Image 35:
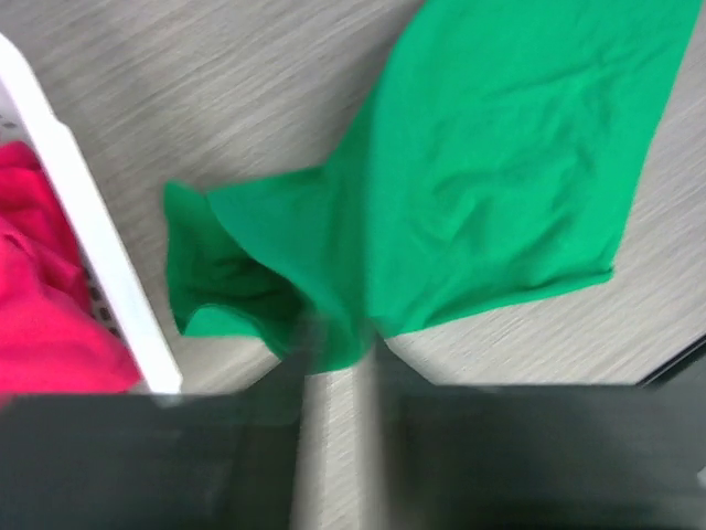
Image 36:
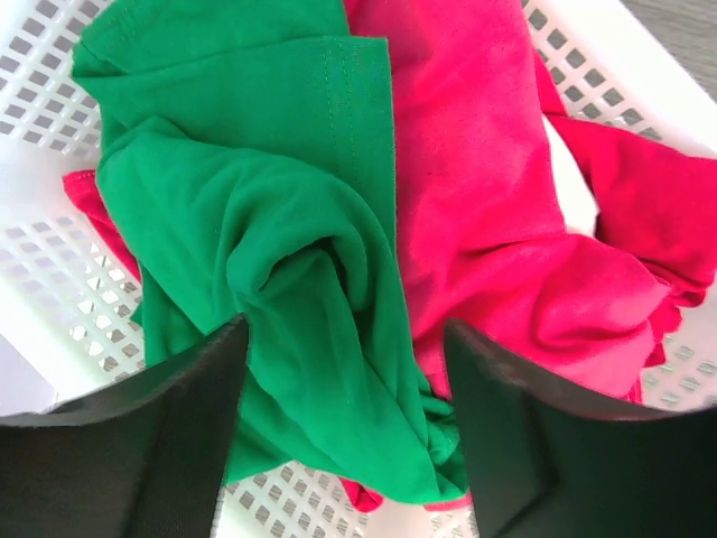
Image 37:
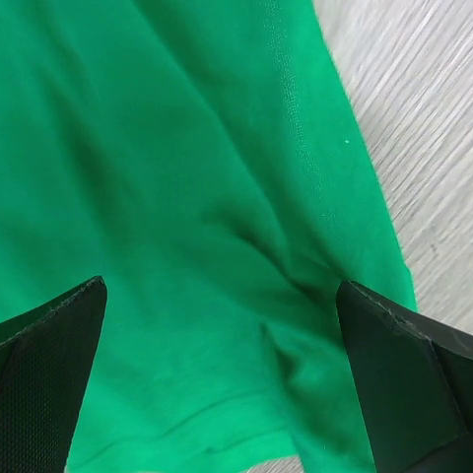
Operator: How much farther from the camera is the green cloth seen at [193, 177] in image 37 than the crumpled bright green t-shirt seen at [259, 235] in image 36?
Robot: 22 millimetres
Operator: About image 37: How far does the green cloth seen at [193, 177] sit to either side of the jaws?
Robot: Left 11 millimetres
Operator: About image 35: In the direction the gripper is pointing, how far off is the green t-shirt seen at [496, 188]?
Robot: ~176 millimetres
